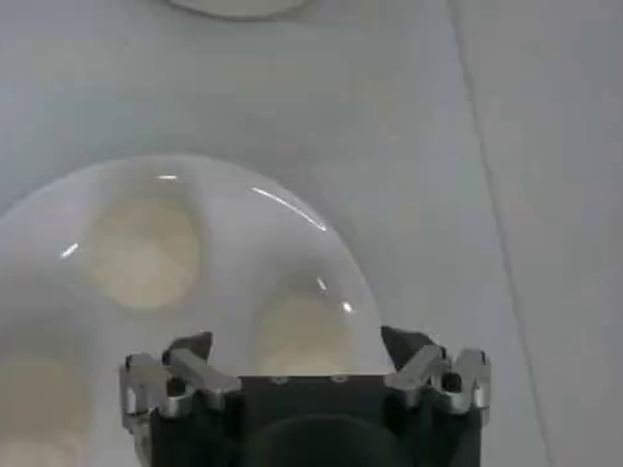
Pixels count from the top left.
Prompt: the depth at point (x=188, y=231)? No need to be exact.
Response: 30 centimetres

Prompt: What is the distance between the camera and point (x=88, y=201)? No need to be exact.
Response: 26 centimetres

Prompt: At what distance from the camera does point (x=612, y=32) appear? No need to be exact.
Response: 37 centimetres

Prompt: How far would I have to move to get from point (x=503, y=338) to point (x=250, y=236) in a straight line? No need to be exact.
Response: 29 centimetres

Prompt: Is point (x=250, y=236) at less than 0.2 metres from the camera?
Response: no

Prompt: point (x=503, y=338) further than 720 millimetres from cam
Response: no

